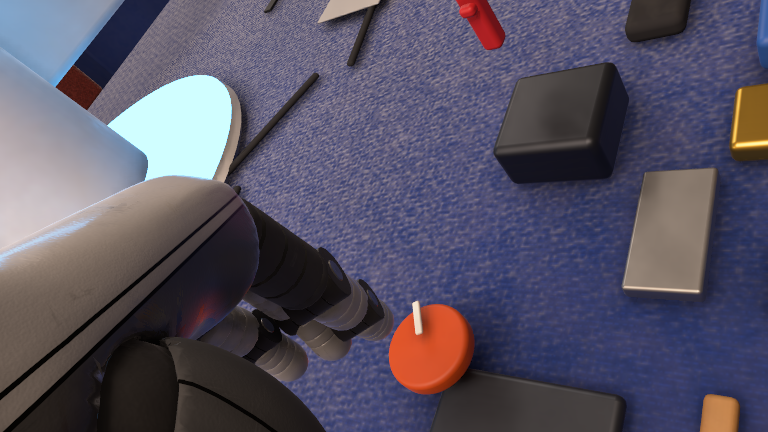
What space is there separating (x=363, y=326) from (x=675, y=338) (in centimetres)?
22.9

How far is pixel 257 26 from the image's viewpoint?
1135mm

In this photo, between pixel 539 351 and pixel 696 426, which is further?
pixel 539 351

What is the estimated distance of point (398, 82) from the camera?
730mm

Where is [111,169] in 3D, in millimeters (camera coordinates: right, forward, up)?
(-408, 878, 70)

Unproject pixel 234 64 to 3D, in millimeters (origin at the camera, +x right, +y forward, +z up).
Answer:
(-278, 1088, 281)

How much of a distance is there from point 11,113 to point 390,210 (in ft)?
1.796

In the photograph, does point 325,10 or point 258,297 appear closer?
point 258,297

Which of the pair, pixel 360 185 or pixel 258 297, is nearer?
pixel 258 297

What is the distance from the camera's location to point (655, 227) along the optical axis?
406mm

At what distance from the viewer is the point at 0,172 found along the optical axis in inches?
30.44

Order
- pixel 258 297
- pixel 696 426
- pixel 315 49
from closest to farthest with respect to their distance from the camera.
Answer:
pixel 258 297 < pixel 696 426 < pixel 315 49

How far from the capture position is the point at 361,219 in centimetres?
61.6

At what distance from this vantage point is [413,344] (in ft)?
1.395

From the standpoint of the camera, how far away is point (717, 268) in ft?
1.250

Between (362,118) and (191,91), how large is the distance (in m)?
0.450

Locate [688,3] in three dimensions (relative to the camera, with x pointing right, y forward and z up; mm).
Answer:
(266, 512, 186)

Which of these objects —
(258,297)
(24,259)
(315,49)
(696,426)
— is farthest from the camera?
(315,49)

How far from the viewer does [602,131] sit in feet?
1.461

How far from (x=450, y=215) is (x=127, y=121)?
0.842 meters

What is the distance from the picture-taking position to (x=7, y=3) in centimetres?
91.3

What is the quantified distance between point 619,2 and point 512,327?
0.356 metres
